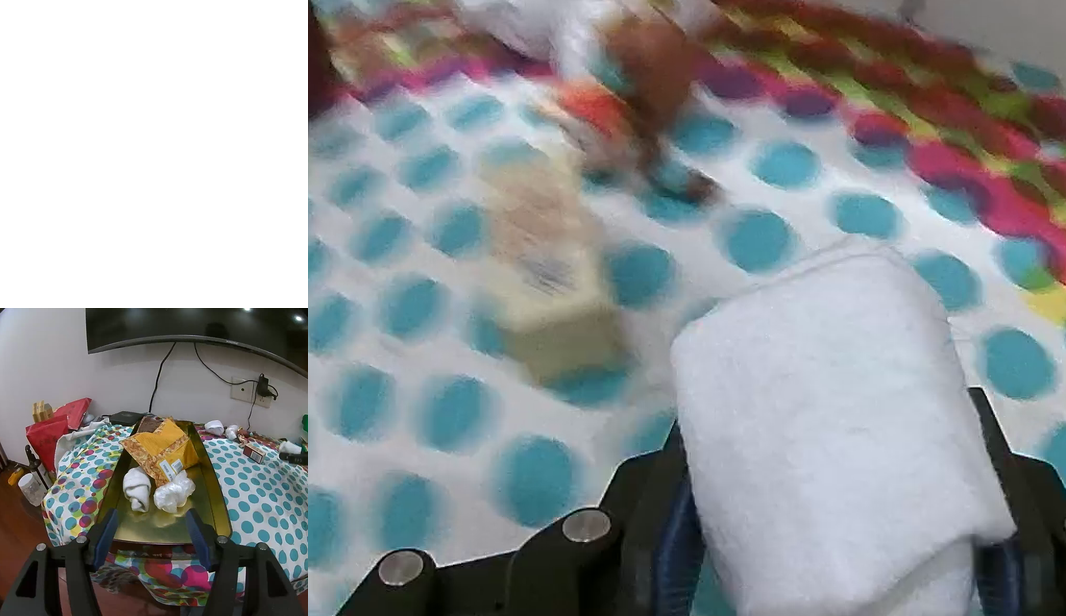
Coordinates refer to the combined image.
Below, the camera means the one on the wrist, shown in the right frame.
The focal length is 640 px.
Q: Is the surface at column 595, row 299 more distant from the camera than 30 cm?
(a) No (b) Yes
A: a
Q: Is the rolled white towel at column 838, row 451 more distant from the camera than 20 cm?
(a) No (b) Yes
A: a
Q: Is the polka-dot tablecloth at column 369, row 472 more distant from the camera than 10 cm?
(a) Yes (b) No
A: a
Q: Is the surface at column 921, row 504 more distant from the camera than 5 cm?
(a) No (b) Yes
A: b
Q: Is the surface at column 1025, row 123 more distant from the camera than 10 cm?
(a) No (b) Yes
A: b
